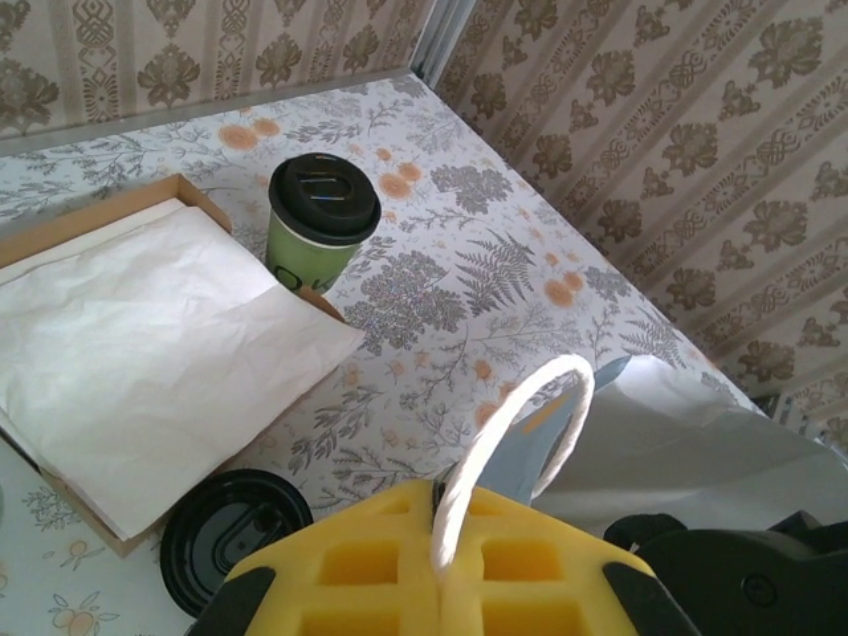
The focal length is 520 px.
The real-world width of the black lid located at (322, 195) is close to 8.8 cm.
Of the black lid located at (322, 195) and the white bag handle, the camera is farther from the black lid.
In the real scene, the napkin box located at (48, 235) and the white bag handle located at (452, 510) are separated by 41.1 cm, point to point.
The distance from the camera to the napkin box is 36.5 cm.
